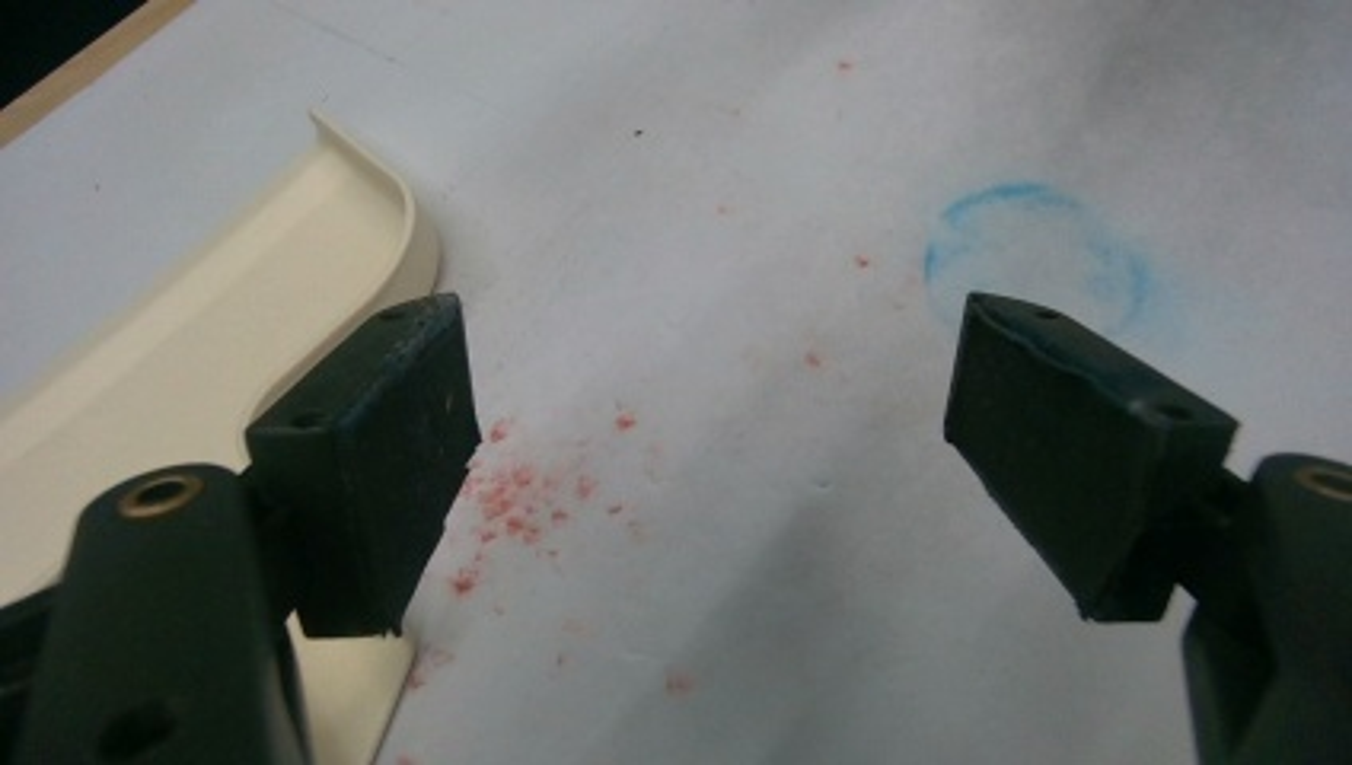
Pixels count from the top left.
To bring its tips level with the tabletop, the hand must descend 5cm.
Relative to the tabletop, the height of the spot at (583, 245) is 0cm.
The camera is 14cm above the tabletop.
